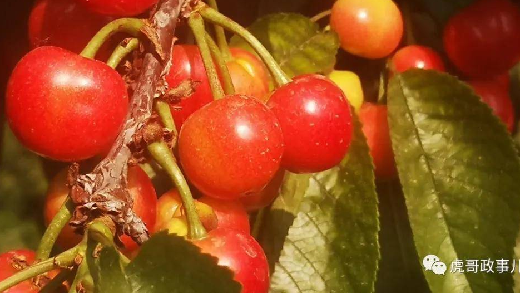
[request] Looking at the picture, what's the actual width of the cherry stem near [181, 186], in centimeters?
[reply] Maybe 0.2 cm.
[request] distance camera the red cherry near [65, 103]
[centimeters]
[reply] I'd estimate 17.2 cm.
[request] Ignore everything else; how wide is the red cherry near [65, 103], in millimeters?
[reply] It measures about 22 mm.
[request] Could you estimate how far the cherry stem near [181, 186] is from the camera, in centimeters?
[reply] I'd estimate 17.8 cm.
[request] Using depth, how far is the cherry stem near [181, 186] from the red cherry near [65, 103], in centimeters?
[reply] approx 2.7 cm
